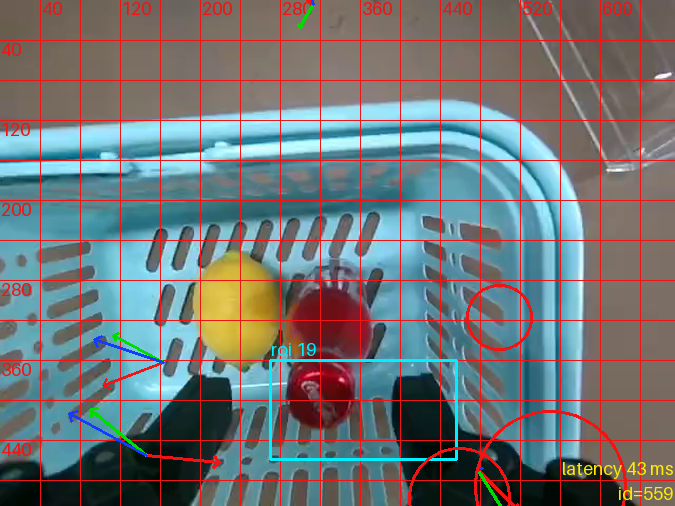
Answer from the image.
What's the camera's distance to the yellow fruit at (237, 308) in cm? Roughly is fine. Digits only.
29

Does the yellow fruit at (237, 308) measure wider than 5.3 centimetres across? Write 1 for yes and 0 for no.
1

